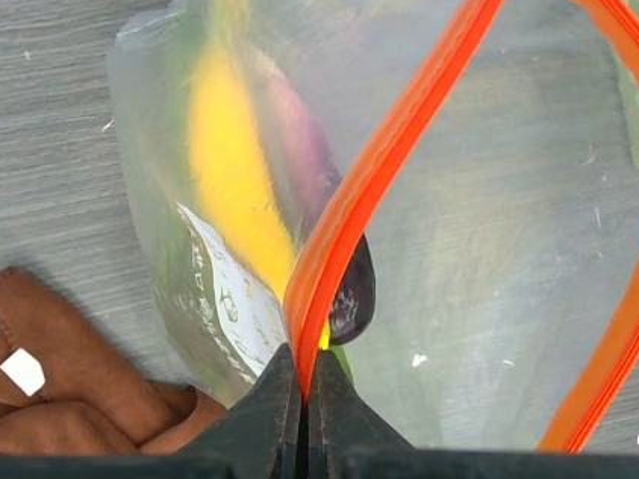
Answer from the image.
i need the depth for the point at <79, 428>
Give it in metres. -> Close to 0.326 m.
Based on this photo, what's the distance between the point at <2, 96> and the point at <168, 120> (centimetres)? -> Approximately 9.4 cm.
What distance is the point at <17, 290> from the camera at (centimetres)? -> Roughly 32.8 cm.
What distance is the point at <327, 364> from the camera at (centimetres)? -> Close to 12.7 cm.
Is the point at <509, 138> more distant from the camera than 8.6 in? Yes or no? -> yes
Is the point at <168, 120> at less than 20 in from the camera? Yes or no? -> yes
